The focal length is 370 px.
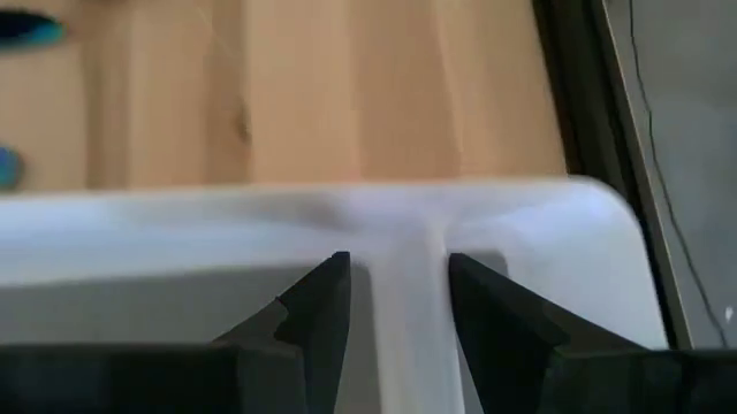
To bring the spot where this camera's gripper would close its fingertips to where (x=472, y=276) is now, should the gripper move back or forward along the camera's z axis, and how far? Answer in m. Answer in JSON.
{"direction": "back", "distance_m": 0.021}

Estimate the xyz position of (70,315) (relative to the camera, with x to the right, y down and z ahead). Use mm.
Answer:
(-102, 38, 129)

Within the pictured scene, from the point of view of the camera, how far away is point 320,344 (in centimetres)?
6.7

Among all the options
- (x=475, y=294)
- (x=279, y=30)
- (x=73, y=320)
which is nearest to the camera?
(x=475, y=294)

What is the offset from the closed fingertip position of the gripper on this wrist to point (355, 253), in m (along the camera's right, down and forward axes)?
(-0.015, 0.000, 0.036)

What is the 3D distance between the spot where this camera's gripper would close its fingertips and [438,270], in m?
0.039

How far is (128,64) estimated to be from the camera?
0.145 m

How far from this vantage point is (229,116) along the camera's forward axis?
14.8 cm

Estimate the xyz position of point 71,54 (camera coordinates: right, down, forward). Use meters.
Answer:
(-0.112, -0.058, 0.142)

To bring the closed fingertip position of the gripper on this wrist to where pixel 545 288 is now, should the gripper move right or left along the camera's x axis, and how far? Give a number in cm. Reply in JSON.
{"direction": "right", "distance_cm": 6.1}

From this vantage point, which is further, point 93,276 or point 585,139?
point 585,139

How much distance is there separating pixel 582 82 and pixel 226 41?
0.538ft

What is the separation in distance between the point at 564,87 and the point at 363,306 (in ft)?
0.472

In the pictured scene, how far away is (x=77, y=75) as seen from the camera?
14.1 cm

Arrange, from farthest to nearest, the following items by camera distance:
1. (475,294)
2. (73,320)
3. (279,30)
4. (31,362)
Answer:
(279,30)
(73,320)
(475,294)
(31,362)

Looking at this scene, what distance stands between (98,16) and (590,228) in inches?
8.33

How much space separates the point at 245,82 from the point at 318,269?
97mm

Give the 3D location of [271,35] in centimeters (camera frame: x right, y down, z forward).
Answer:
(-4.1, -7.3, 16.0)

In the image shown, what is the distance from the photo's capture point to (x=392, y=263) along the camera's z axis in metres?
0.146

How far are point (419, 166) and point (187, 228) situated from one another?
0.096m

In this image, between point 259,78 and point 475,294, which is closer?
point 475,294

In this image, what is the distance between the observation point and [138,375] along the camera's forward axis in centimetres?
3.5

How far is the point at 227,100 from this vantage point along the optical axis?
5.88 inches

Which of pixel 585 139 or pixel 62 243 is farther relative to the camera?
pixel 585 139

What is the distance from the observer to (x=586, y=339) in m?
0.061

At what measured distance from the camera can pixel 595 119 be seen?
0.579ft
